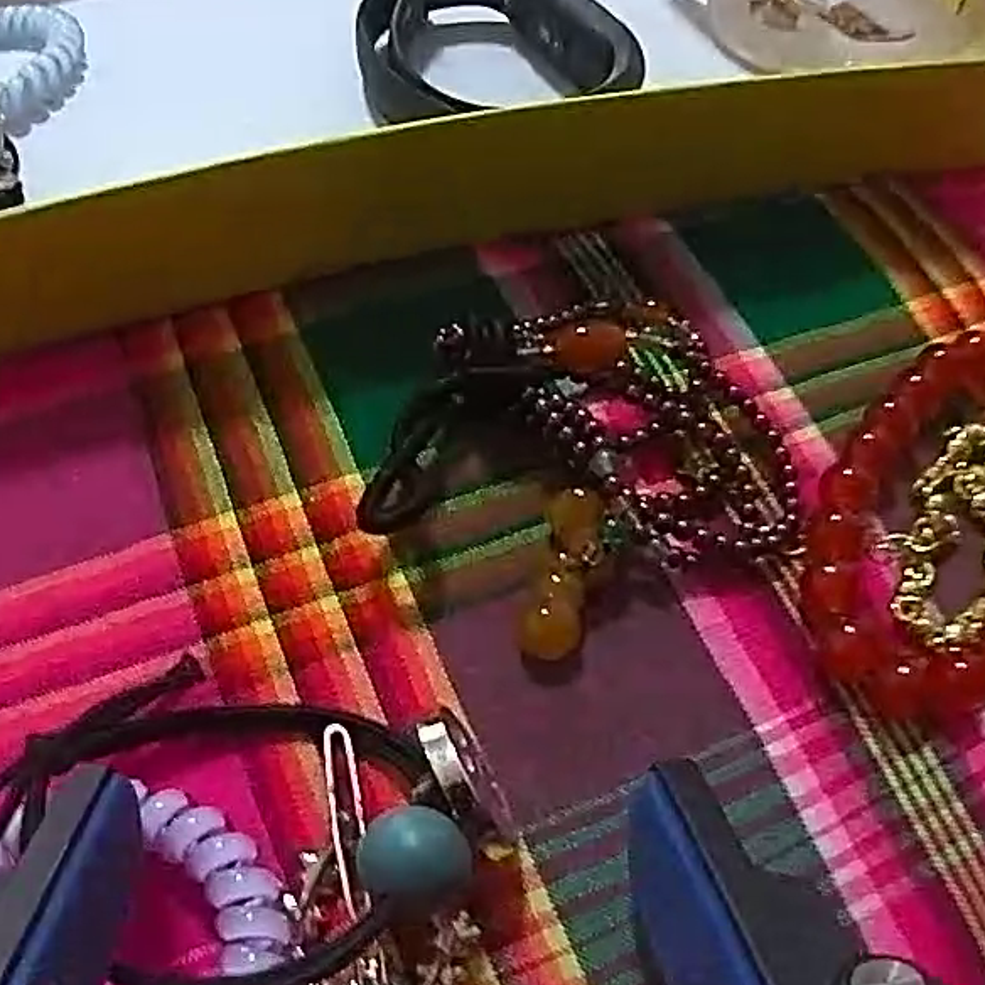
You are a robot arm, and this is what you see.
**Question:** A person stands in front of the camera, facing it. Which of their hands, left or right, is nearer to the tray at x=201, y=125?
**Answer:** right

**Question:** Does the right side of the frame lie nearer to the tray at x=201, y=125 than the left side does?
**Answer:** no

